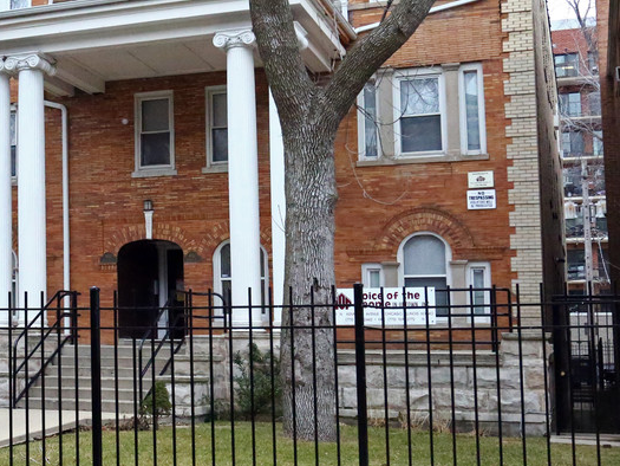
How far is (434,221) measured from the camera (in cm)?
1761

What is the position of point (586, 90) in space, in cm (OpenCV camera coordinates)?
(1097, -571, 3976)

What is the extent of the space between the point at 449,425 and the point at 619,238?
37.3 ft

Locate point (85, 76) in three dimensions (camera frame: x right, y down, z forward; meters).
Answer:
(-4.39, -3.07, 18.48)

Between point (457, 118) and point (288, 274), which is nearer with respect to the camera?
point (288, 274)

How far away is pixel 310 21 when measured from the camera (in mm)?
15619

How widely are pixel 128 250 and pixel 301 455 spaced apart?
10504 mm

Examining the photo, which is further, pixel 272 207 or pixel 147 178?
pixel 147 178

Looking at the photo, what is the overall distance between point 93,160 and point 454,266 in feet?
24.6

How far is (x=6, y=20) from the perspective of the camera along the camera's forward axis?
52.6ft

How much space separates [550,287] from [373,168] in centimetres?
500

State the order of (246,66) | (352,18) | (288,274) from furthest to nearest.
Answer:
(352,18) → (246,66) → (288,274)

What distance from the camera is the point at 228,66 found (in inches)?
609

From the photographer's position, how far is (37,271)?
16187 millimetres

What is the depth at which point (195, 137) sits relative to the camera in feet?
62.3

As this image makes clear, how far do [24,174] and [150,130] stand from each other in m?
3.54

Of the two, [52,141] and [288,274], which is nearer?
[288,274]

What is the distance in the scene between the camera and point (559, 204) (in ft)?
88.3

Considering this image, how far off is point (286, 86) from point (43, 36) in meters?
6.39

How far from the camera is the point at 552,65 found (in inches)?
1131

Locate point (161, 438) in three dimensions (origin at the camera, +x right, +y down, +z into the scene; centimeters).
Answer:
(-182, 251, 1170)

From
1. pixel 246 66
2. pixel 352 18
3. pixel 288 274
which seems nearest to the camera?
pixel 288 274

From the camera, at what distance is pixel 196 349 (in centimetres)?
1513
